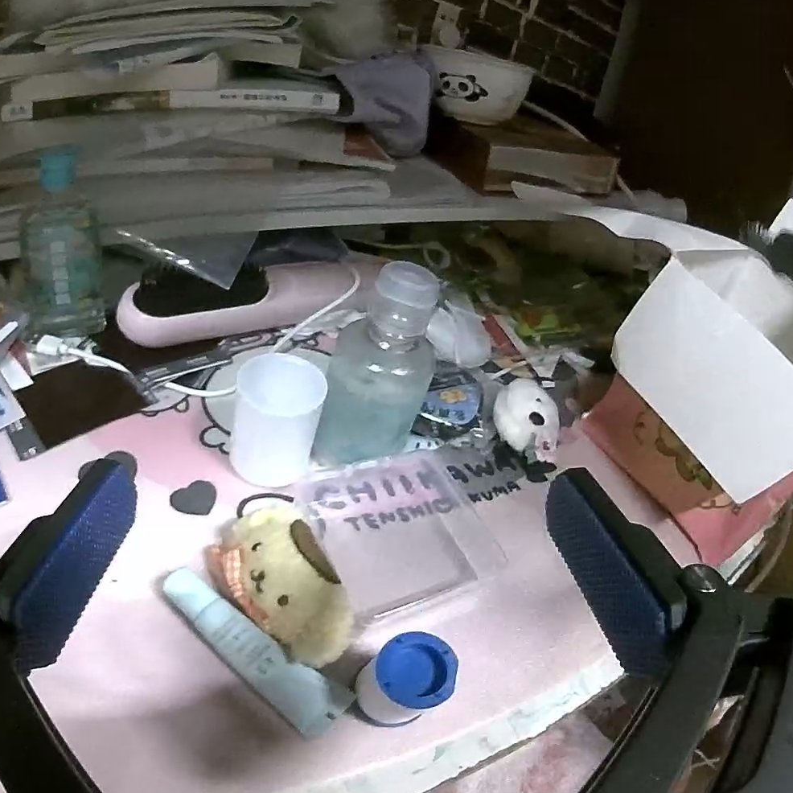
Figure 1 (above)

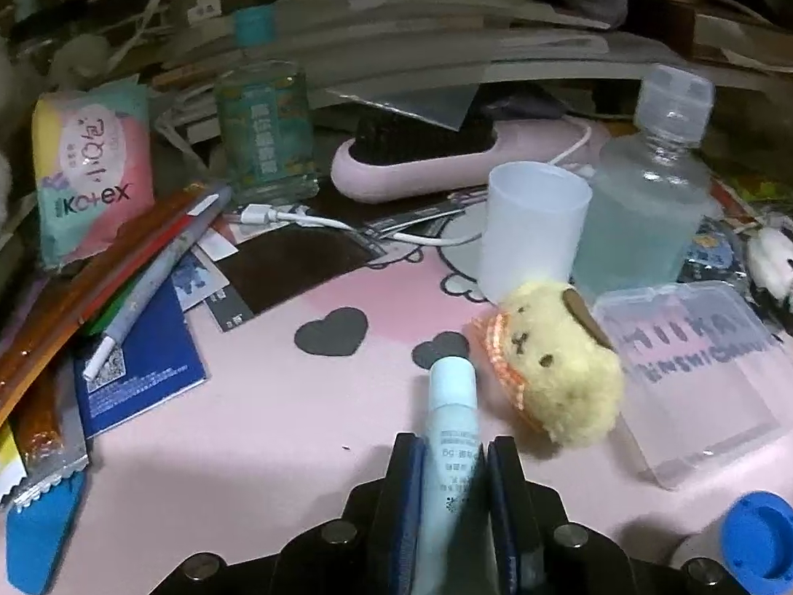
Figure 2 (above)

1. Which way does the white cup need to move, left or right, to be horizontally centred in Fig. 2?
left
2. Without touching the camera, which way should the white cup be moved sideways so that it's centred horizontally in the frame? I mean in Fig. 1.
right
